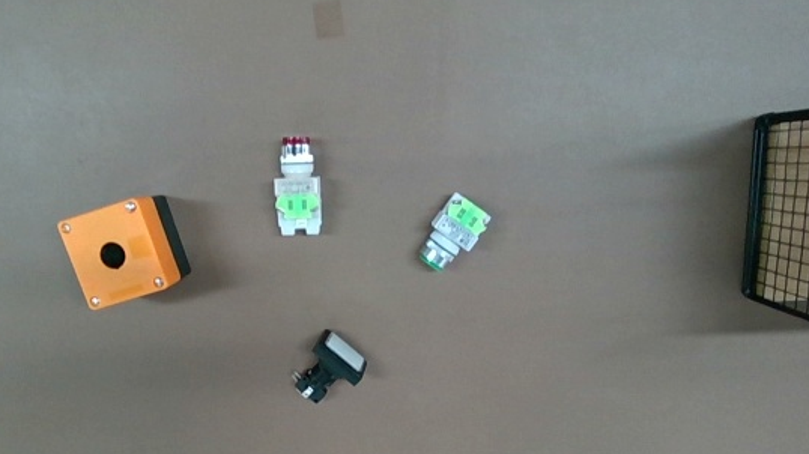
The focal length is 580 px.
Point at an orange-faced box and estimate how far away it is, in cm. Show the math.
Pixel: (125, 250)
Edge pixels: (74, 268), (178, 233)
Size in the image = sqrt((178 - 74)^2 + (268 - 233)^2) = 110 px
Physical size: about 8.9 cm
Distance from the camera = focal length * physical size / size in the image = 580 * 8.9 / 110 = 46.9 cm
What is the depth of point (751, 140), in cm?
48.8
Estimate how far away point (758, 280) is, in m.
0.50
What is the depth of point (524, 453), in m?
0.56
